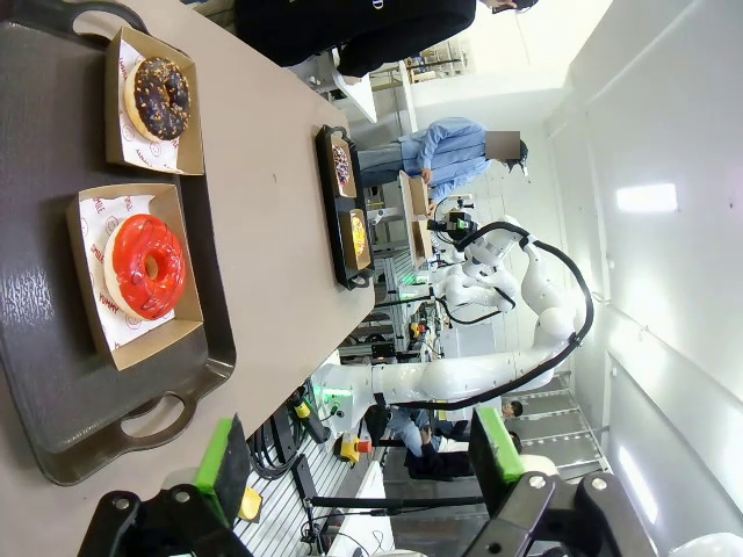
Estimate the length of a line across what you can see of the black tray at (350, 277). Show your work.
True size: about 38.5 cm
Edge pixels: (333, 128), (357, 287)
Size in the image = sqrt((357 - 333)^2 + (287 - 128)^2) = 161 px
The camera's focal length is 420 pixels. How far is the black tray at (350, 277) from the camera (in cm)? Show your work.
Distance = focal length * true size / size in the image = 420 * 38.5 / 161 = 100.4 cm
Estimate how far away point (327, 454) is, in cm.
111.2
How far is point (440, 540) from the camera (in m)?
3.05
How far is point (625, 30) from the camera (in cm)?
223.9
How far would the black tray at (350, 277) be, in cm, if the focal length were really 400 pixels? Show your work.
Distance = focal length * true size / size in the image = 400 * 38.5 / 161 = 95.7 cm
